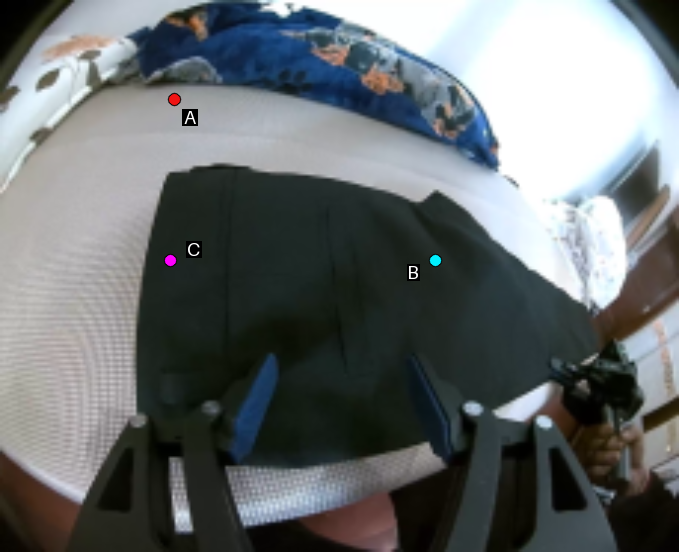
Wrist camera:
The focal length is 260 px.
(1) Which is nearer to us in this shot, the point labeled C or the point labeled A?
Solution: the point labeled C
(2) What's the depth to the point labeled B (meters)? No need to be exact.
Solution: approximately 0.22 m
